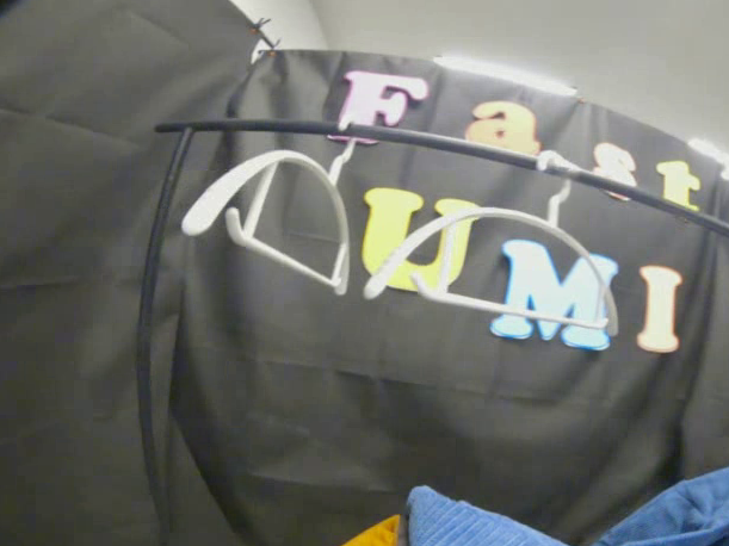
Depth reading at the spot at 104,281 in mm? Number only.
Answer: 780
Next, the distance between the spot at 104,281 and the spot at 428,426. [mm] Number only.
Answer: 950
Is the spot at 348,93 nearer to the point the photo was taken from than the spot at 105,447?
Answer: no
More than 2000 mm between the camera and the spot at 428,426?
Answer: no
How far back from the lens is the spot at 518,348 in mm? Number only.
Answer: 961
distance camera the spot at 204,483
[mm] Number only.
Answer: 969
